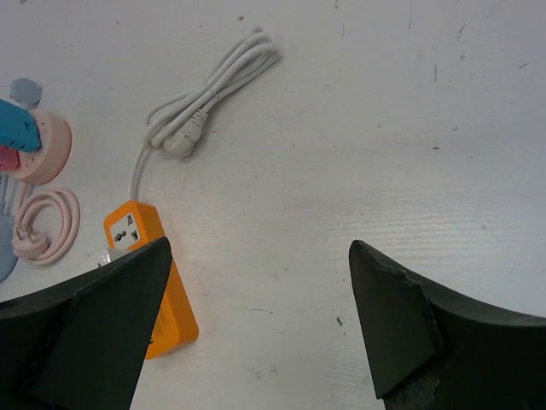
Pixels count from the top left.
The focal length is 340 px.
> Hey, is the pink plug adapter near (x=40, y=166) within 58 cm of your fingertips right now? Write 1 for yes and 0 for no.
1
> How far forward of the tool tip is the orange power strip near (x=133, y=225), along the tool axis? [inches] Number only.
4.8
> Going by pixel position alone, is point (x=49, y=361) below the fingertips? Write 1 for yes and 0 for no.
1
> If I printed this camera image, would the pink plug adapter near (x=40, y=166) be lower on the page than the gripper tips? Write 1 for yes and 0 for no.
0
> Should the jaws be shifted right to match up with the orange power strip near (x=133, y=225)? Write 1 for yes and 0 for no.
0
